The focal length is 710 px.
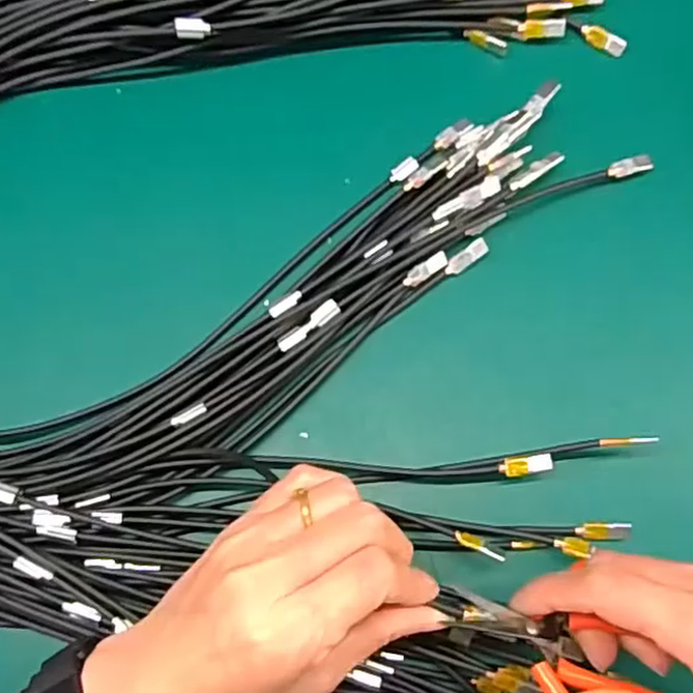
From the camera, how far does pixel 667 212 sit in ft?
1.226

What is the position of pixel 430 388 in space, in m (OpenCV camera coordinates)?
(0.042, 0.024, 0.349)

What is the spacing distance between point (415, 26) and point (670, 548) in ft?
0.977

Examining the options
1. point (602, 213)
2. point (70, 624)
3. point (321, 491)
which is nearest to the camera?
point (321, 491)

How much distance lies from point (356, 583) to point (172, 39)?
0.291 metres

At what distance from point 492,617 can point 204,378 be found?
6.70 inches

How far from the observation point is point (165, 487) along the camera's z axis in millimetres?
329

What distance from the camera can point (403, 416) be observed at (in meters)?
0.344

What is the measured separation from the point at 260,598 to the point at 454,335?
0.600ft

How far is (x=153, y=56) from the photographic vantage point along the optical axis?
0.389m

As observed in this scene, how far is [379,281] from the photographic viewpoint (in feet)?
1.146

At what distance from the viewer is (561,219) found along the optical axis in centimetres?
36.9

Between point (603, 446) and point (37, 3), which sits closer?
point (603, 446)

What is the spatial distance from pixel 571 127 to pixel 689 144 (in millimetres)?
62

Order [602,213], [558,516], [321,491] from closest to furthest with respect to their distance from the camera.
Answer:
[321,491], [558,516], [602,213]

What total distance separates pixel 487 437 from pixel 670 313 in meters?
0.113

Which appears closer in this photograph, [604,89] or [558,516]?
[558,516]

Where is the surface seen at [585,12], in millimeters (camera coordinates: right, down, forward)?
(128, -173, 403)

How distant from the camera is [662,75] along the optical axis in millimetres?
397

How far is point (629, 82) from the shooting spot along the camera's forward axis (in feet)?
1.297

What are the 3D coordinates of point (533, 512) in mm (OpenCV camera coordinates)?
(92, 83, 338)

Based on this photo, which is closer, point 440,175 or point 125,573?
point 125,573

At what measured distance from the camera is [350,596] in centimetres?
21.9
